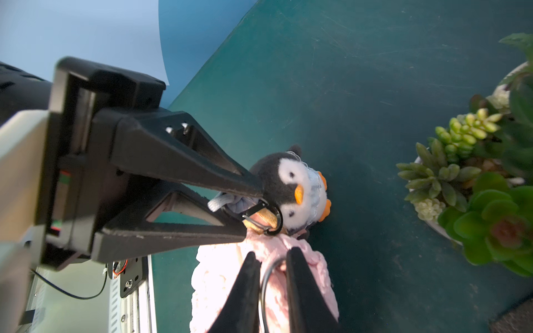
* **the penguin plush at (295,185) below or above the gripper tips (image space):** above
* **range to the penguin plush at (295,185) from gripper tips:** 0.07 m
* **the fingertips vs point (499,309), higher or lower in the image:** higher
